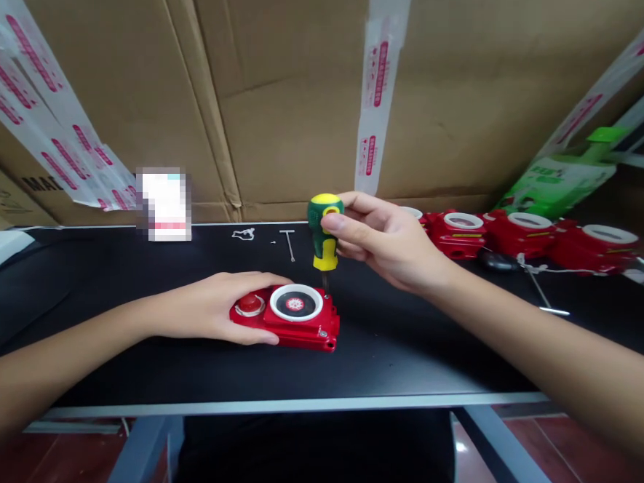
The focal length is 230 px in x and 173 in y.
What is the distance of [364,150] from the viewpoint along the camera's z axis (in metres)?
0.412

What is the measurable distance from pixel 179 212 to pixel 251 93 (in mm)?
274

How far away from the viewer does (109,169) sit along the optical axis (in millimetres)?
349

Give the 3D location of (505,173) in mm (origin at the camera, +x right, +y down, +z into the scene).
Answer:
(348, -174, 511)

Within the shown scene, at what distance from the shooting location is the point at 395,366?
0.819ft

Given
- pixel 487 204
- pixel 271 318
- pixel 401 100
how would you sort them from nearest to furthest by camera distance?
pixel 271 318 < pixel 401 100 < pixel 487 204

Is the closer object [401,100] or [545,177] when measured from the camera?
[401,100]

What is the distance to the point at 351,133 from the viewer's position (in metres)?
0.387

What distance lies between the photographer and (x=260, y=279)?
0.764 feet

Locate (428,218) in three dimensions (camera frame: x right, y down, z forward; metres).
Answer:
(0.189, -0.055, 0.453)

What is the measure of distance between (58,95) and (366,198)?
0.452 metres

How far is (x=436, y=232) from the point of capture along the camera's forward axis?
1.382ft

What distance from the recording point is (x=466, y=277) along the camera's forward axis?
8.19 inches

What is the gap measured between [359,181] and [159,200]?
0.380 meters

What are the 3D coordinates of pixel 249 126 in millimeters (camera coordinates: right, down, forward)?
(-116, -239, 351)

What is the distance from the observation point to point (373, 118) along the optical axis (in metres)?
0.376

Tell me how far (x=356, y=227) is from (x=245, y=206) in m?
0.352

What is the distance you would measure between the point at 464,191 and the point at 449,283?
412 mm

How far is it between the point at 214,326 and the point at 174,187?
35.3 cm

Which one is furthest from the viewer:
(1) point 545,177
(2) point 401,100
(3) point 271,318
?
(1) point 545,177

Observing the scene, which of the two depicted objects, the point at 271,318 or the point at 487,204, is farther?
the point at 487,204

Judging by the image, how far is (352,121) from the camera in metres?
0.372
